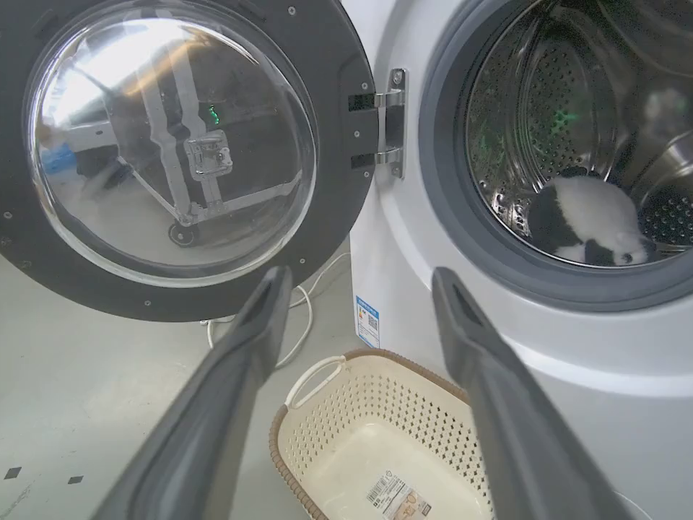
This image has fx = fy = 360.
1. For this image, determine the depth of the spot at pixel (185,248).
396 millimetres.
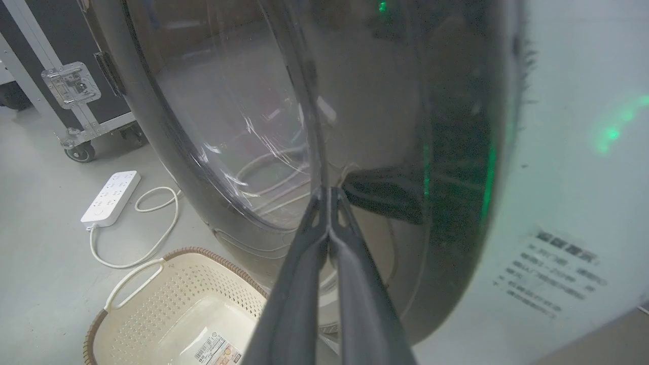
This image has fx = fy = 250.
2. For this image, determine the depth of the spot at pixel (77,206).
815 millimetres.
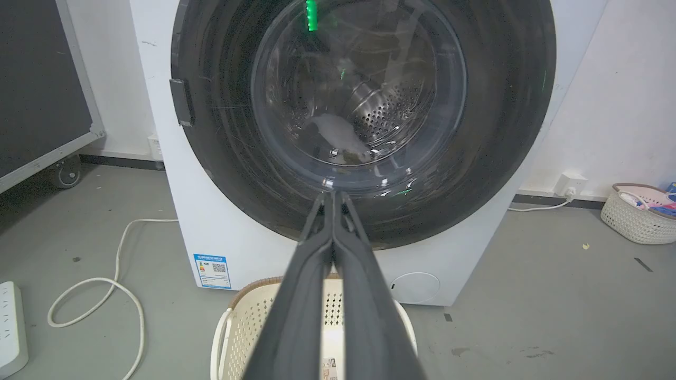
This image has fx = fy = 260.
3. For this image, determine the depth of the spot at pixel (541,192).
1053 millimetres.
